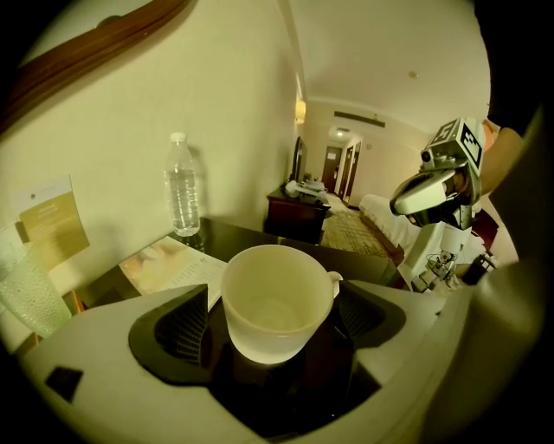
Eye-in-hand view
how far is it the wall located at (224, 104) to the point at (183, 178)
[1] 28.2 in [2] 13.4 in [3] 6.4 in [4] 59.2 in
2
Let me check the distance from the worktop located at (260, 238) to the point at (332, 127).
[1] 163.5 in [2] 311.0 in
1
Between the leaflet located at (164, 264) and the wall located at (224, 104), which is nearer the lens?
[1] the wall [2] the leaflet
2
Distance to the point at (347, 199) exceeds distance to the worktop located at (260, 238) by how much?
[1] 127.1 in [2] 256.6 in [3] 62.9 in [4] 31.2 in
1
Say the depth of the point at (280, 168).
[1] 145.5 in [2] 85.9 in [3] 50.7 in [4] 30.0 in
3
i need the depth for the point at (281, 260)
[1] 6.5 in [2] 4.5 in
2
Depth reading at the point at (183, 178)?
[1] 5.3 in [2] 9.2 in
2
